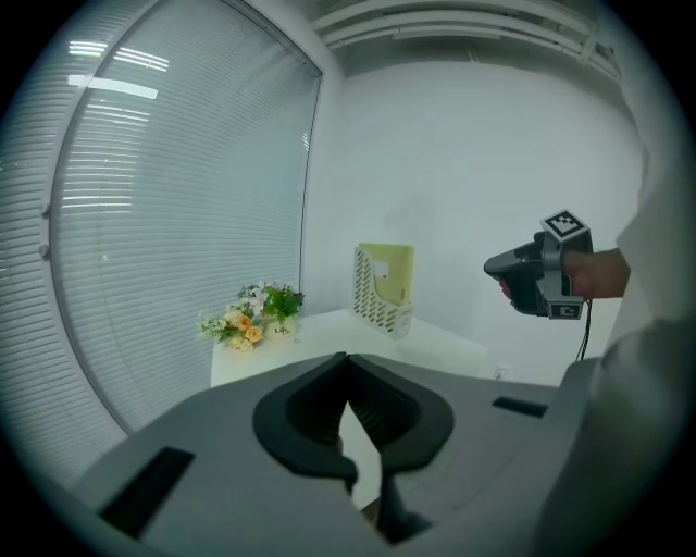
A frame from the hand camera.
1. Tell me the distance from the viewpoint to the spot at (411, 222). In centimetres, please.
About 92.6 centimetres.
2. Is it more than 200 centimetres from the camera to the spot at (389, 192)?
Nope.
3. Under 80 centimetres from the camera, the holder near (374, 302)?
Yep.
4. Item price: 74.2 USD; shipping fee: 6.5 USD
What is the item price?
The item price is 74.2 USD.
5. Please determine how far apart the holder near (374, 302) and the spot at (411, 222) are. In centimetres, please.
Roughly 59.3 centimetres.
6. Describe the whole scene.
A white table stands in the corner of a room with a plain white wall and a glass panel with blinds on the left. On the table are a bunch of flowers in a light pot and a pale holder with a perforated side and something yellow-green in it. The dark jaws of a gripper fill the bottom of the view, and a hand on the right holds a similar grey device with a black-and-white marker on it.
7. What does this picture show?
A fisheye view over a gripper shows a white table with flowers and a file holder on it, while a hand at the right holds another gripper device.
